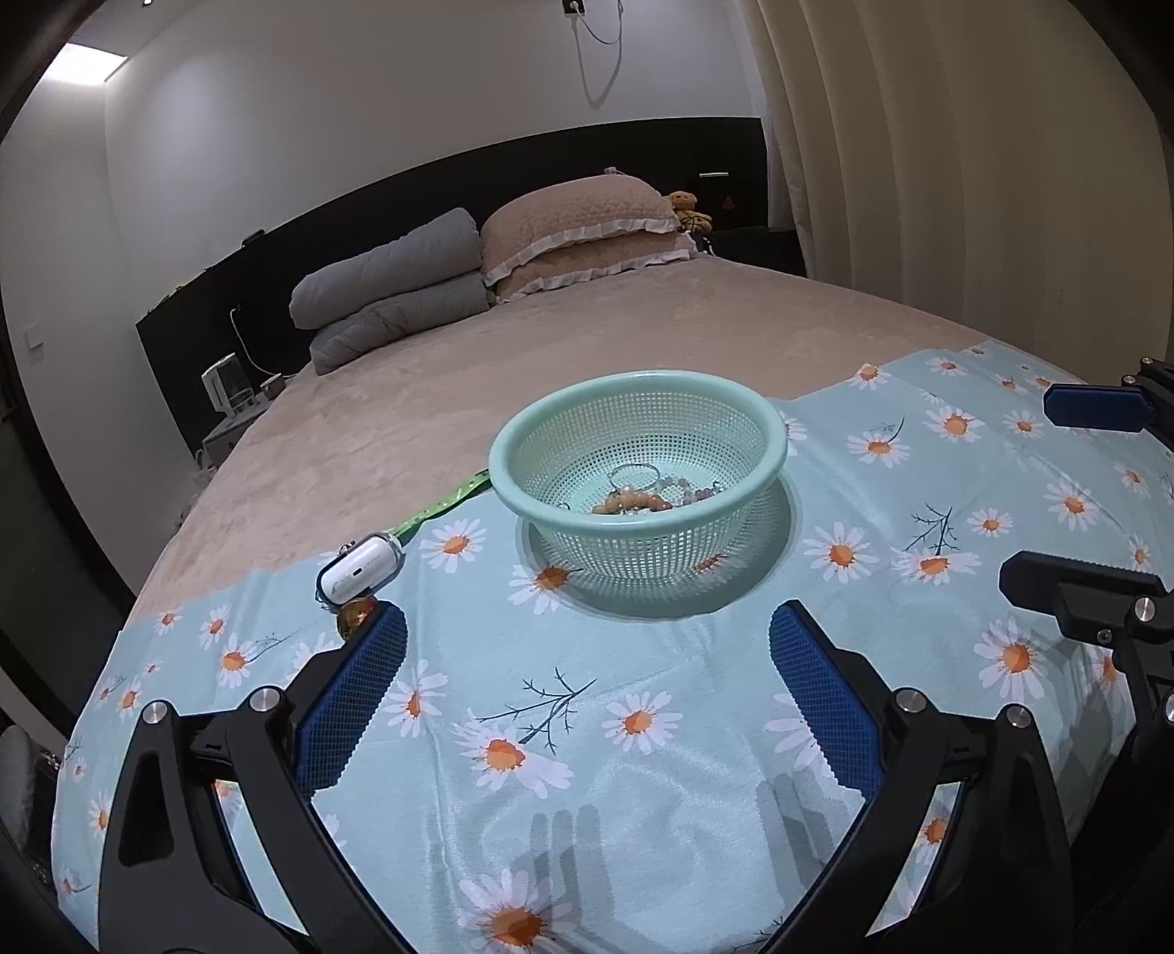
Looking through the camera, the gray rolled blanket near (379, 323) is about 121.6 cm away.
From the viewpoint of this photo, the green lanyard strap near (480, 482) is 42.0 cm away.
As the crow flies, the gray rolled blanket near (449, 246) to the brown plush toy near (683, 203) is 98.6 cm.
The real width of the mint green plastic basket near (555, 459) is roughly 18.1 cm.
